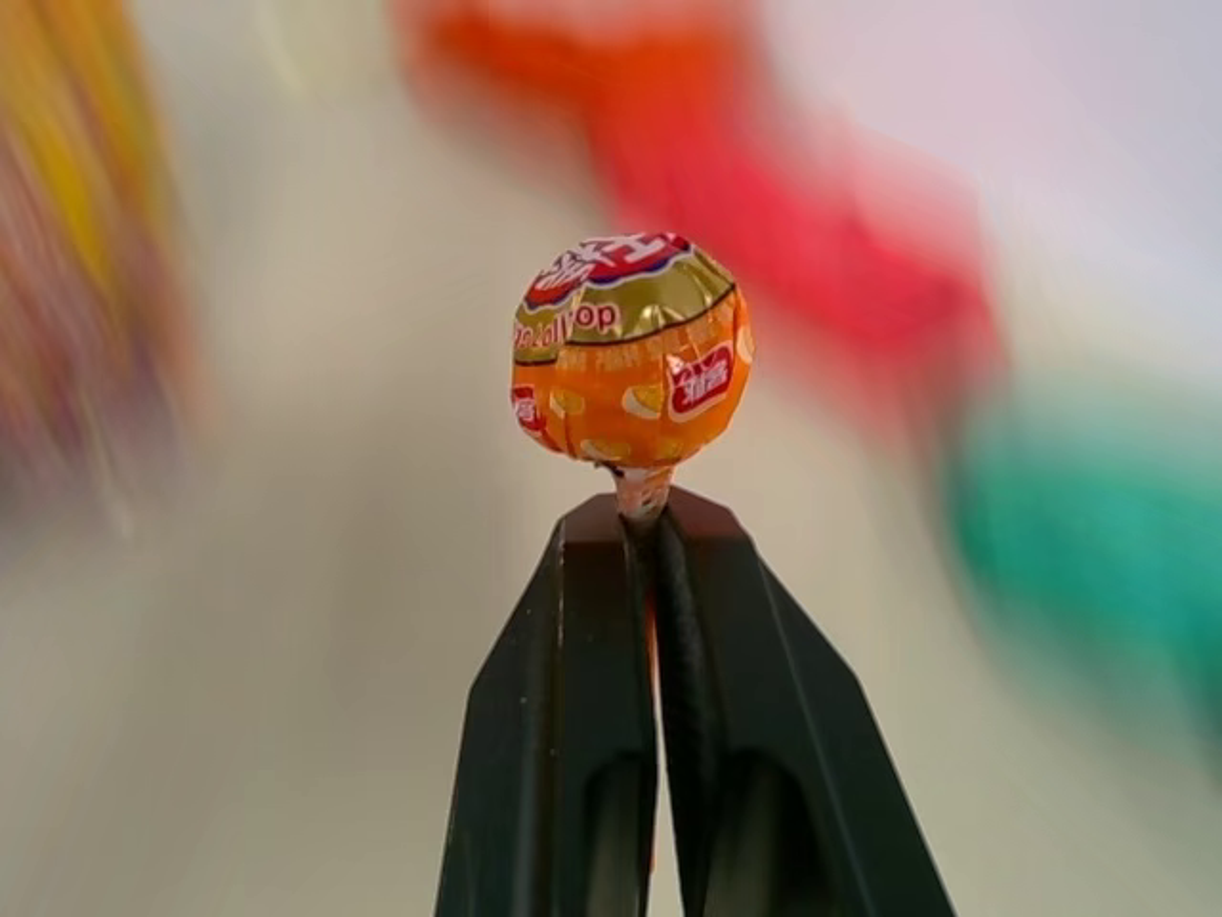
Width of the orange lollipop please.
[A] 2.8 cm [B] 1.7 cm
A
